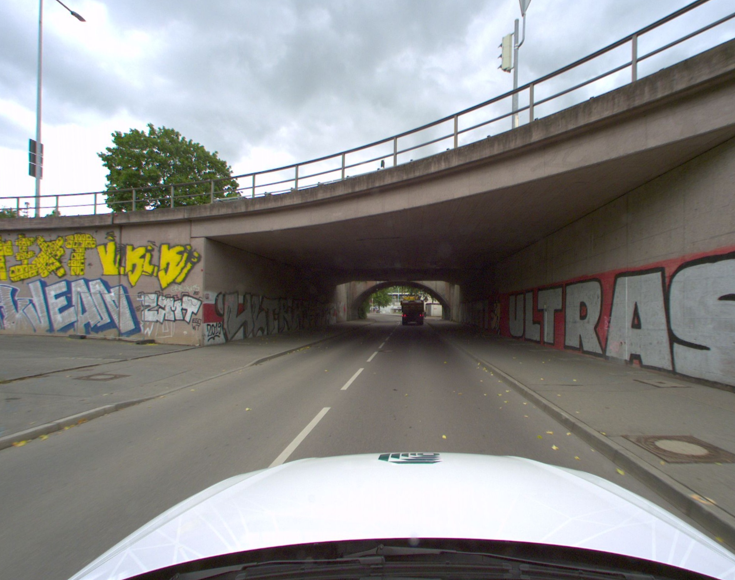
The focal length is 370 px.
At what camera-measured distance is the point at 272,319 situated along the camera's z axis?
23.5 metres

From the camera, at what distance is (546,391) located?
247 inches

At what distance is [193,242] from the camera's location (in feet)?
53.2

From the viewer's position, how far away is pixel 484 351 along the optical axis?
43.2 feet

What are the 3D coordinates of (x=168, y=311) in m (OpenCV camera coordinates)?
(-8.15, 0.91, 16.46)

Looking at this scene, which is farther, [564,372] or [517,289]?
[517,289]

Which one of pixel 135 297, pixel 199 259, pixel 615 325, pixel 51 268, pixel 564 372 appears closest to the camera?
pixel 564 372

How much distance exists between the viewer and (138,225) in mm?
17357

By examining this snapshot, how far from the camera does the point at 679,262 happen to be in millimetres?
7279

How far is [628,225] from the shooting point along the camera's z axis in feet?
29.9

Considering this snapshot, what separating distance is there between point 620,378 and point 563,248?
6938mm

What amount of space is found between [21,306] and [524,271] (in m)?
23.4

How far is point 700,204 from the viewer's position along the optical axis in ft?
22.2

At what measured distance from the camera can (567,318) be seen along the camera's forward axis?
12.6 m

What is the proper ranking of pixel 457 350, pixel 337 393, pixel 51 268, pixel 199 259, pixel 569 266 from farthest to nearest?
pixel 51 268, pixel 199 259, pixel 457 350, pixel 569 266, pixel 337 393

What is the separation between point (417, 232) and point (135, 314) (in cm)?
1254

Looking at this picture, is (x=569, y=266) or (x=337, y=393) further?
(x=569, y=266)

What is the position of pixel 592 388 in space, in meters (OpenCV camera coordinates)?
(4.21, 1.81, 6.49)

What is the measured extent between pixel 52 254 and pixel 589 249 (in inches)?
874

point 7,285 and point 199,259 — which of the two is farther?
point 7,285

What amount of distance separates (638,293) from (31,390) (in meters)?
13.1

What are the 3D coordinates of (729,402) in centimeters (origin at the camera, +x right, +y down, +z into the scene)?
(568, 173, 521)

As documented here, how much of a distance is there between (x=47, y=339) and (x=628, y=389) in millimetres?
20446
